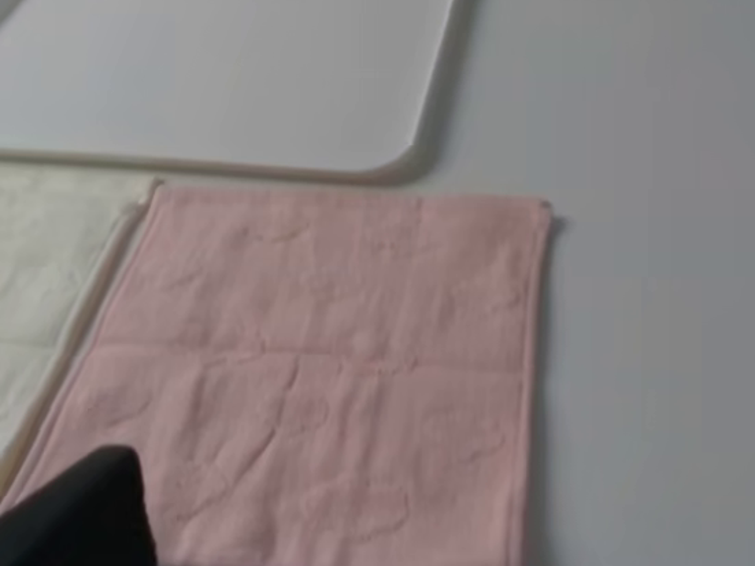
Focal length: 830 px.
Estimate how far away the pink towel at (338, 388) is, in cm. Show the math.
Real size ≈ 22.8 cm
Edges: (73, 376), (531, 397)
Apparent size = √((531 - 73)² + (397 - 376)²) = 458 px
Depth = focal length × real size / apparent size = 830 × 22.8 / 458 = 41.3 cm
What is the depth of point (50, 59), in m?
0.585
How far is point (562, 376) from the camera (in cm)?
40.6
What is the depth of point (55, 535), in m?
0.094
